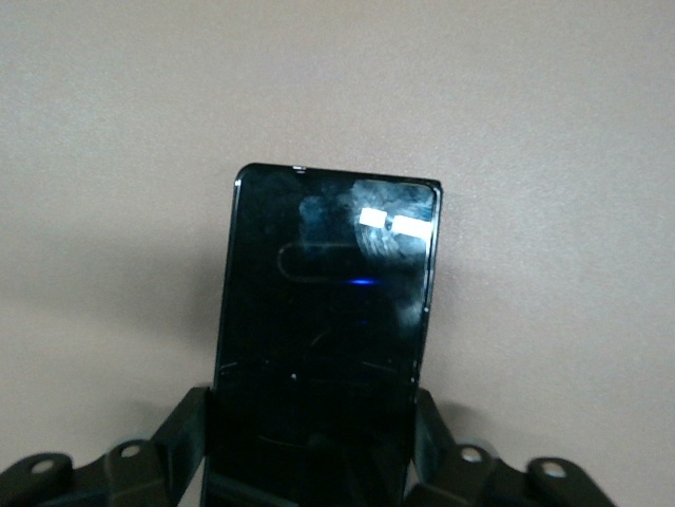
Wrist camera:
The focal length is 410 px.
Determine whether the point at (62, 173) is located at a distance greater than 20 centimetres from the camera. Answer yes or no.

No.

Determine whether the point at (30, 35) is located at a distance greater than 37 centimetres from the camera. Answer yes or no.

No.

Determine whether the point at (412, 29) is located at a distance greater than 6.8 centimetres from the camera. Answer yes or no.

Yes.

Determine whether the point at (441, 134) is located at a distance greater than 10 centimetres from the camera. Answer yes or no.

Yes.

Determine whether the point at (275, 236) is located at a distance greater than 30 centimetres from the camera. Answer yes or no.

No.

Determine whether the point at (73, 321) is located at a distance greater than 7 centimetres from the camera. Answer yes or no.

Yes.

